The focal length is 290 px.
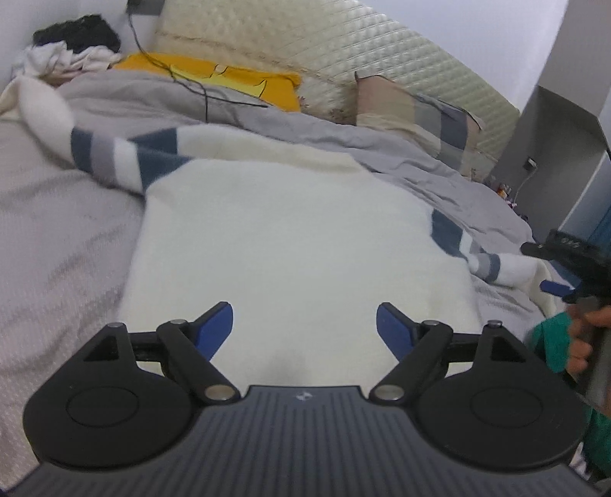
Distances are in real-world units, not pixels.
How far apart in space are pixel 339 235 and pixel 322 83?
0.86 metres

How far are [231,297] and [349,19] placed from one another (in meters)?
1.12

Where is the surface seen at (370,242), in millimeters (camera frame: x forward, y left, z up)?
(425, -98, 9)

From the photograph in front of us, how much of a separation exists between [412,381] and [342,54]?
1177 millimetres

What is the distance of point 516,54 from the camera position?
0.98 m

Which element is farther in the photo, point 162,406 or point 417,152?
point 417,152

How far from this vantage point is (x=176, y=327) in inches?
3.67

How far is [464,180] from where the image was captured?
955mm

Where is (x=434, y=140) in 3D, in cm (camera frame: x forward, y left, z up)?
(102.8, -52.5, 43.8)

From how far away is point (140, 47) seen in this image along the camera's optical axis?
799 mm

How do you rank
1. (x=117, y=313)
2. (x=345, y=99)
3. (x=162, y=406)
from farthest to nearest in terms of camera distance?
(x=345, y=99) > (x=117, y=313) > (x=162, y=406)

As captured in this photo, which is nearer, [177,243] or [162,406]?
[162,406]

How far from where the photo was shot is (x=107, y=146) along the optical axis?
285 millimetres

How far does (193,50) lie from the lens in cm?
81.8

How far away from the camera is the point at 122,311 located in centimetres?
20.3

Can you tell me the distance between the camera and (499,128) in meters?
1.16

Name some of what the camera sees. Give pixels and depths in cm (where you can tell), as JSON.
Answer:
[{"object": "plaid pillow", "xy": [413, 114], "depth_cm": 97.9}, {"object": "quilted headboard", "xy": [344, 49], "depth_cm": 91.6}, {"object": "cream sweater", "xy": [290, 245], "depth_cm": 34.4}, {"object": "yellow pillow", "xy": [214, 80]}]

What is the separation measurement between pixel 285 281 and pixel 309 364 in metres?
0.10
